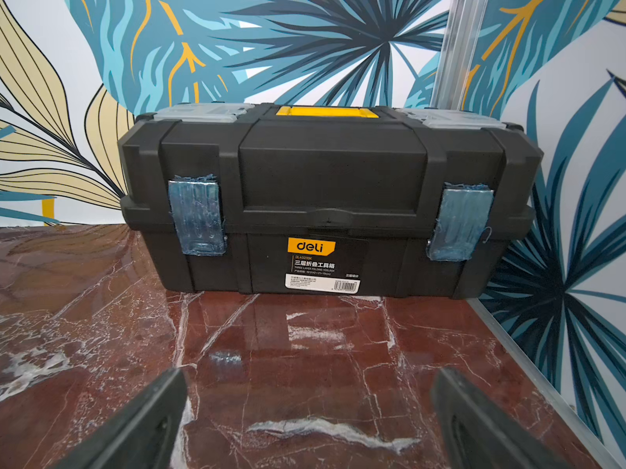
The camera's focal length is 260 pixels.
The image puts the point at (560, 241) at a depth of 279 millimeters.
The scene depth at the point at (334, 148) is 235 millimeters.
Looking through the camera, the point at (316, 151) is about 233 millimeters away.
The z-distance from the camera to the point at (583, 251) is 259 millimeters.
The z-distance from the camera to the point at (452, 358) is 263 millimeters.
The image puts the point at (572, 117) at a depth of 260 millimeters.
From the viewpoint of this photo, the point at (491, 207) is 251 millimeters away.
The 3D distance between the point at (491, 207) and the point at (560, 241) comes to 98 millimeters.
